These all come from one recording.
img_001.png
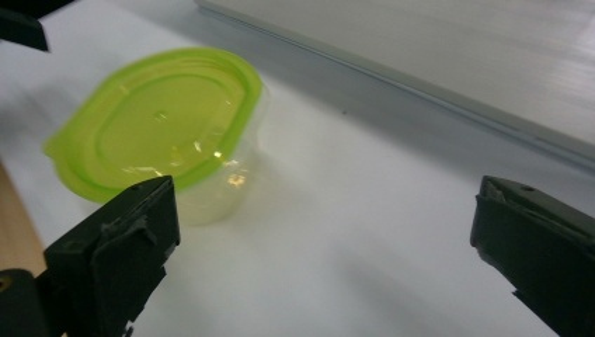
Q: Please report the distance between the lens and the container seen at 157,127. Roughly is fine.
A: 6 in from the camera.
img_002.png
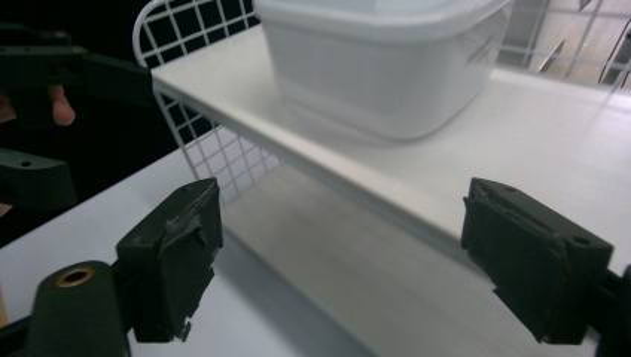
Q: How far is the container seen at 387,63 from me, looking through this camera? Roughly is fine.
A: About 5 in from the camera.
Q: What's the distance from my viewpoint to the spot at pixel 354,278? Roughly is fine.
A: Depth: 13 in.
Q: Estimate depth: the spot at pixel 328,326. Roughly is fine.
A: That's 12 in.
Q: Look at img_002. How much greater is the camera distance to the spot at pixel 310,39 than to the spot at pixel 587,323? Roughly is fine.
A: The spot at pixel 310,39 sits 4 in further back.
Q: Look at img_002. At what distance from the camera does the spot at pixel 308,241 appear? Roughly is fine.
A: Somewhere near 14 in.
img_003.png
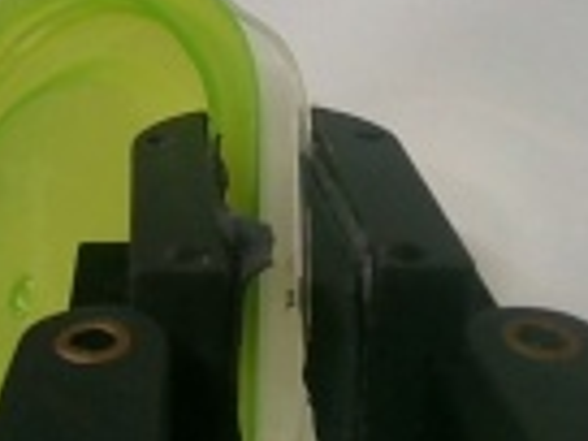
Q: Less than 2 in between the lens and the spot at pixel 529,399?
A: no
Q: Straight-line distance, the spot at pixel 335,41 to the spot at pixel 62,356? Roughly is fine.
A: Roughly 6 in in a straight line.
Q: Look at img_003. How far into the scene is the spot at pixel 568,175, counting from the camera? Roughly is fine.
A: Somewhere near 7 in.
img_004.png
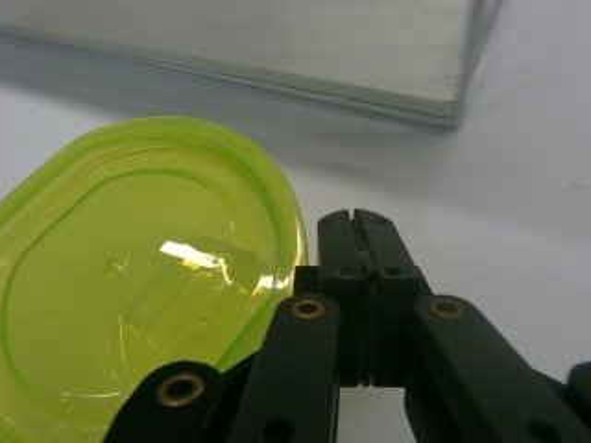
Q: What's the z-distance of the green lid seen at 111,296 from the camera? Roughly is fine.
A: Looks like 6 in.
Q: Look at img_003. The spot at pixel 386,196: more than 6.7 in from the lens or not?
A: no
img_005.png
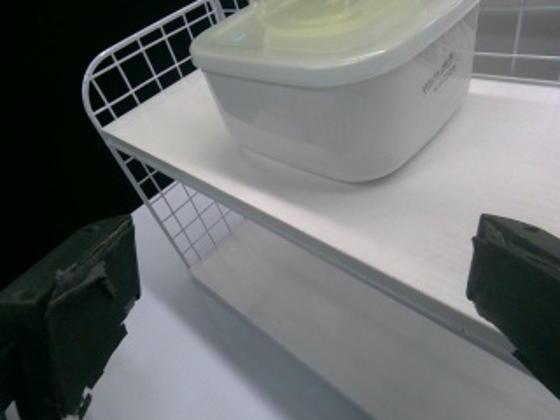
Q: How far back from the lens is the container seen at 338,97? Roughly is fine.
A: About 6 in.
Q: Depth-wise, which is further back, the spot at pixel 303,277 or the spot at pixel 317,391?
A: The spot at pixel 303,277 is further.
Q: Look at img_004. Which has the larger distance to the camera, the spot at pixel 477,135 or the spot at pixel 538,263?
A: The spot at pixel 477,135 sits farther back.
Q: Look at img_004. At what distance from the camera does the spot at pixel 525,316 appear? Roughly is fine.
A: I'd say 5 in.
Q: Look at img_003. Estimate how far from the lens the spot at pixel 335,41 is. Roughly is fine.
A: Depth: 8 in.
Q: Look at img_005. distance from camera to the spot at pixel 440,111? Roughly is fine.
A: Roughly 7 in.
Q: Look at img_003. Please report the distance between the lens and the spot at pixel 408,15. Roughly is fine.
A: That's 8 in.
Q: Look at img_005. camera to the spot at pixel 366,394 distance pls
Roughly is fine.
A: Estimated at 11 in.
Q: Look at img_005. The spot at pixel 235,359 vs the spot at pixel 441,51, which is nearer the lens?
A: The spot at pixel 441,51 is nearer the lens.
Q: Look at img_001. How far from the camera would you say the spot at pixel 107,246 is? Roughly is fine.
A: It's 2 in away.
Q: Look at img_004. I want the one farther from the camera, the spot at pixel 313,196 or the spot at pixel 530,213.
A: The spot at pixel 313,196, by depth.
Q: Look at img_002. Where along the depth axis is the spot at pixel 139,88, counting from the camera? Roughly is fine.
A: 8 in from the camera.
